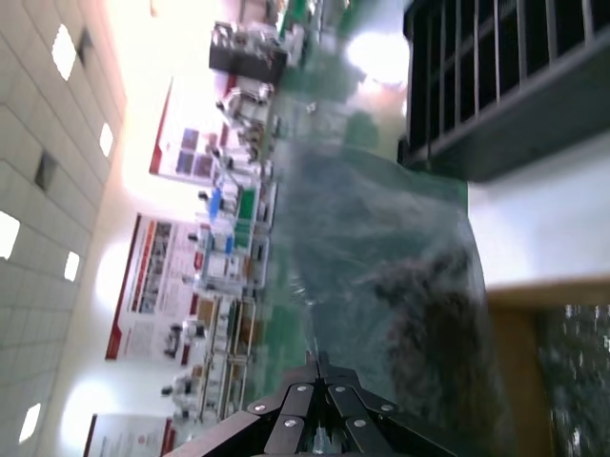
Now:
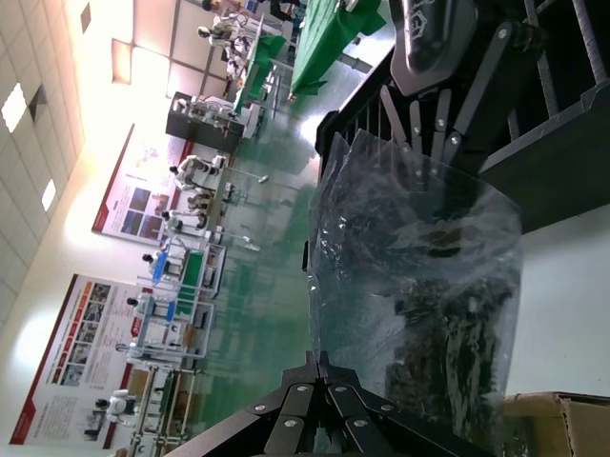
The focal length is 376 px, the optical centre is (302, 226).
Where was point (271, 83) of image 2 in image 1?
[315, 2]
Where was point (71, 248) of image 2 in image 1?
[132, 189]
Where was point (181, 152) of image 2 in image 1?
[225, 88]
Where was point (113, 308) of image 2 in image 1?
[176, 244]
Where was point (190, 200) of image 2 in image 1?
[240, 134]
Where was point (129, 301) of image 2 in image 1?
[189, 237]
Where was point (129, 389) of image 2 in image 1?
[198, 316]
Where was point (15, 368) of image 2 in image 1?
[99, 298]
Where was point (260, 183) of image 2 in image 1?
[309, 113]
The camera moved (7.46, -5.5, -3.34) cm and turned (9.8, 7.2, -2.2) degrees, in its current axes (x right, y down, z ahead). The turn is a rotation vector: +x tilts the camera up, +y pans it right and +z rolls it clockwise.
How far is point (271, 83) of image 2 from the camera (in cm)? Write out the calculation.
Same point in image 1: (315, 2)
Lens distortion: small
Corrected for the turn = (315, 2) rotated by (-9.8, -7.2, 2.2) degrees = (275, 81)
Disparity in x = 275 - 271 = 4 px, too small to triangulate
Depth ≈ 634.3 cm
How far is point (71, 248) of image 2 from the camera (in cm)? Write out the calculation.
Same point in image 1: (132, 189)
Lens distortion: small
Corrected for the turn = (132, 189) rotated by (-9.8, -7.2, 2.2) degrees = (73, 245)
Disparity in y = 245 - 248 = -3 px, too small to triangulate
Depth ≈ 723.7 cm
